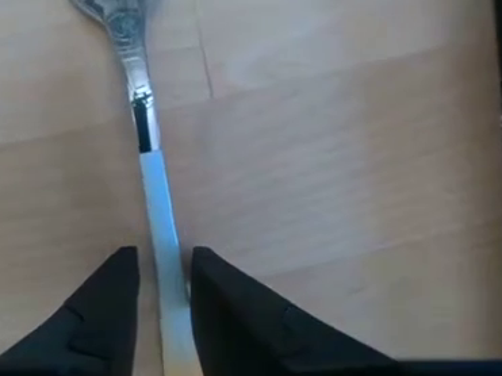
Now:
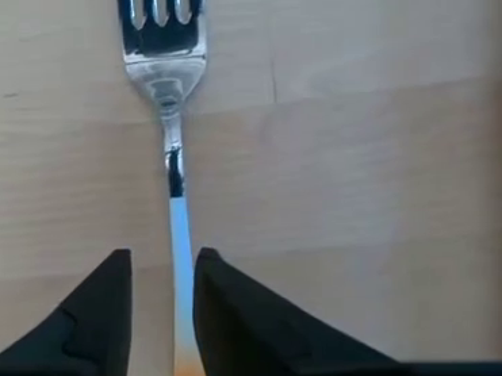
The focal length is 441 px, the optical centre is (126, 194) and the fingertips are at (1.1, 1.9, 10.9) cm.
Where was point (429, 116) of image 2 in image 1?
[389, 99]
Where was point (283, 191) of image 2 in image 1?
[233, 209]
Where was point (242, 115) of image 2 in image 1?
[176, 117]
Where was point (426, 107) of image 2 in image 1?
[385, 88]
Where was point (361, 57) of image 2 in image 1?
[306, 32]
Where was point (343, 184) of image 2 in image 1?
[301, 192]
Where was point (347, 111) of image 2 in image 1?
[296, 101]
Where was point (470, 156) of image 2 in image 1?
[437, 142]
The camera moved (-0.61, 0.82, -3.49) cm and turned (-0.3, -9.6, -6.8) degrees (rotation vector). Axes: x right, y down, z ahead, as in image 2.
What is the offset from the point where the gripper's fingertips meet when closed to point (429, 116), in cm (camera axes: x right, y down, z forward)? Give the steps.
Match in image 1: (389, 99)
Lens distortion: small
With the camera's turn undone = (389, 99) rotated by (0.3, 9.6, 6.8) degrees = (513, 125)
Parallax in x = 513 - 429 = 84 px
Pixels from centre = 513 - 126 = 387 px
Depth = (focal length × move right - pixels from centre × move ahead) / parallax = (441 × (-0.61) - 387 × (-3.49)) / 84 = (-269.01 - (-1350.63)) / 84 = 1081.62 / 84 = 12.9 cm
Right of the camera = (x - centre x) × depth / focal length = (429 - 126) × 12.9 / 441 = 8.9 cm
Down from the camera = (y - centre y) × depth / focal length = (116 - 194) × 12.9 / 441 = -2.3 cm
From the fingertips = (right, down, depth) - fingertips = (8.9, -2.3, 12.9) - (1.1, 1.9, 10.9) = (7.8, -4.2, 2.0) cm
If I closed now, would that point be between the fingertips? no
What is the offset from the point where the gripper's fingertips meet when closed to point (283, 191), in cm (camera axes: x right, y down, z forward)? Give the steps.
Match in image 1: (233, 209)
Lens distortion: small
With the camera's turn undone = (233, 209) rotated by (0.3, 9.6, 6.8) degrees = (313, 225)
Parallax in y = 225 - 191 = 34 px
Pixels from centre = 225 - 194 = 31 px
Depth = (focal length × move down - pixels from centre × move ahead) / parallax = (441 × 0.82 - 31 × (-3.49)) / 34 = (361.62 - (-108.19)) / 34 = 469.81 / 34 = 13.8 cm
Right of the camera = (x - centre x) × depth / focal length = (283 - 126) × 13.8 / 441 = 4.9 cm
Down from the camera = (y - centre y) × depth / focal length = (191 - 194) × 13.8 / 441 = -0.1 cm
From the fingertips = (right, down, depth) - fingertips = (4.9, -0.1, 13.8) - (1.1, 1.9, 10.9) = (3.8, -2.0, 2.9) cm
If I closed now, would that point be between the fingertips? no
